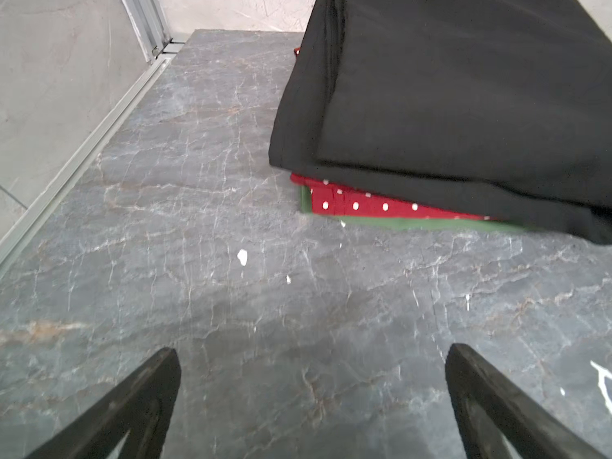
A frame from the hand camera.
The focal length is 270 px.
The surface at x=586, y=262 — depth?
6.9 inches
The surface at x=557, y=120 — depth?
5.0 inches
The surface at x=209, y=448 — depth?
5.1 inches
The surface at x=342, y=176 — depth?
5.8 inches
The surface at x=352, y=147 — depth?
5.2 inches
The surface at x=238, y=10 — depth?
14.6 inches
